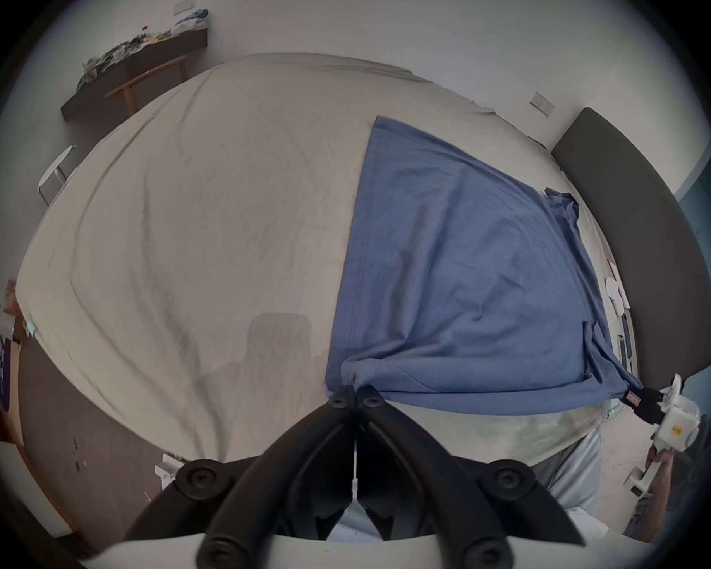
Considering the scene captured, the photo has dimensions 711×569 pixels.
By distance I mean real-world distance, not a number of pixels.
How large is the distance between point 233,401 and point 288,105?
0.57 m

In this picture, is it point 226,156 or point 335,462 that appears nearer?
point 335,462

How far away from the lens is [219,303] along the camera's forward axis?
19.3 centimetres

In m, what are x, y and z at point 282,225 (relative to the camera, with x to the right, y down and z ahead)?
(-0.085, -0.069, 0.241)

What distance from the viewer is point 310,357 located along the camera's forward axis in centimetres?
19.6

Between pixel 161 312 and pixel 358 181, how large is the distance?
0.30 metres

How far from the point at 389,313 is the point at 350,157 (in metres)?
0.26

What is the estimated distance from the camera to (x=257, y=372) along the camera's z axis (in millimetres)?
178

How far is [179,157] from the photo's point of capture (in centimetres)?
25.8

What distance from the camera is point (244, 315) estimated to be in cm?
19.4

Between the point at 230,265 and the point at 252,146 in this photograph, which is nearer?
the point at 230,265

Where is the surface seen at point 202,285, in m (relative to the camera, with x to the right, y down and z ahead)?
(-0.161, 0.000, 0.196)

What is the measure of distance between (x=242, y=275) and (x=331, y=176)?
0.616ft

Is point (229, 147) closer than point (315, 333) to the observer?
No

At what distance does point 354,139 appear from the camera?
353mm

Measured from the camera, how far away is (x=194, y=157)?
26.4cm

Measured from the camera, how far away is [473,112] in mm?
733

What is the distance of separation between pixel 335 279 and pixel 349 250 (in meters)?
0.04

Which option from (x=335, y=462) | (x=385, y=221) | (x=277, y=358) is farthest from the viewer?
(x=385, y=221)

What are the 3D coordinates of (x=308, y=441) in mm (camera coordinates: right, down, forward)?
(-15, 52, 60)

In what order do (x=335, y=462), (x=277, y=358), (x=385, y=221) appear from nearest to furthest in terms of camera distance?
(x=335, y=462) < (x=277, y=358) < (x=385, y=221)

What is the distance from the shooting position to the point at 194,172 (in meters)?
0.25

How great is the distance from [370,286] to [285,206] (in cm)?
14.4
